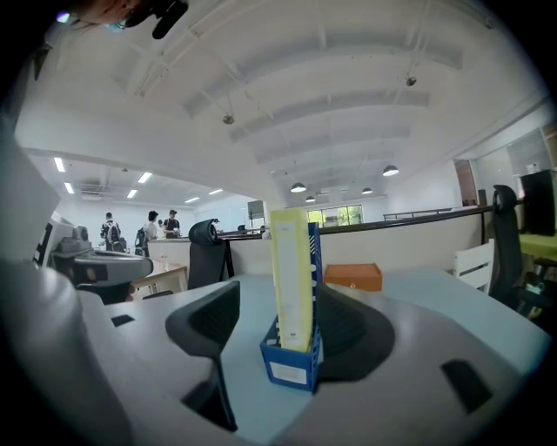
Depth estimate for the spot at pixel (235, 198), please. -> About 5830 millimeters.
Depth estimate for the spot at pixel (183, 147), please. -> About 2205 millimeters.
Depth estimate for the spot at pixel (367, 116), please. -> About 2471 millimeters.
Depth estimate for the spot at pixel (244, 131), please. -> About 3109 millimeters.
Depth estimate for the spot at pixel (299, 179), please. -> About 5857 millimeters.
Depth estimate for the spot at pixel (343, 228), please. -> About 656 millimeters.
